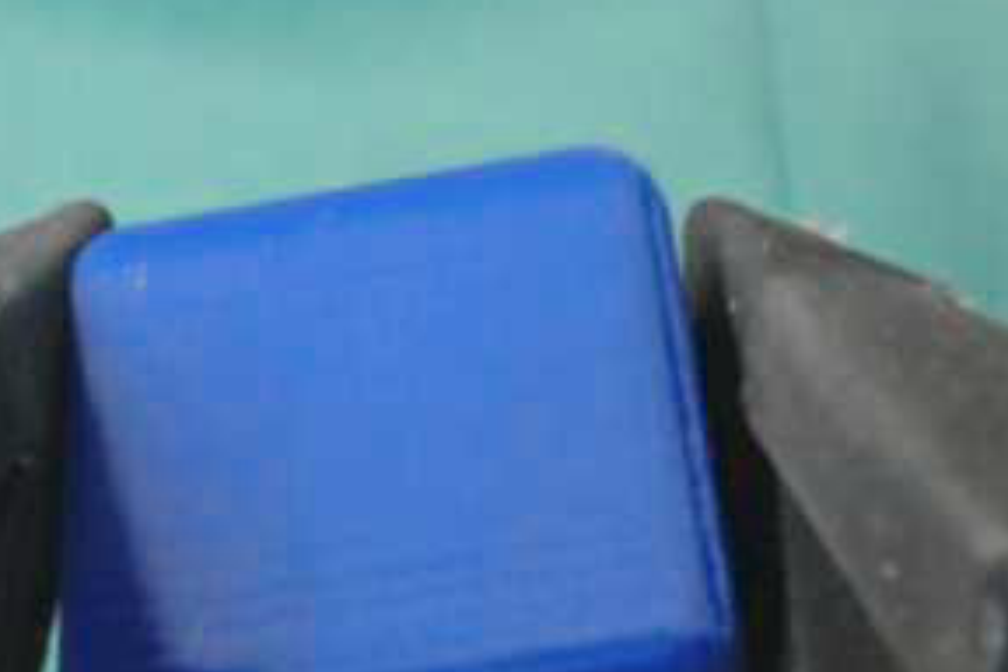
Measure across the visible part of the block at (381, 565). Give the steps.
Actual size ~ 3.6 cm
Edges: (60, 622), (715, 507)
Size in pixels = sqrt((715 - 60)**2 + (622 - 507)**2) = 665 px
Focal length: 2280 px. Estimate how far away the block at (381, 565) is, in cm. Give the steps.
Distance = focal length * actual size / size in pixels = 2280 * 3.6 / 665 = 12.3 cm
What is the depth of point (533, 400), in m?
0.13
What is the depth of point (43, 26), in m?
0.56
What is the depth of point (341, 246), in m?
0.13
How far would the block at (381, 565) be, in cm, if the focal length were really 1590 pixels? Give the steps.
Distance = focal length * actual size / size in pixels = 1590 * 3.6 / 665 = 8.6 cm
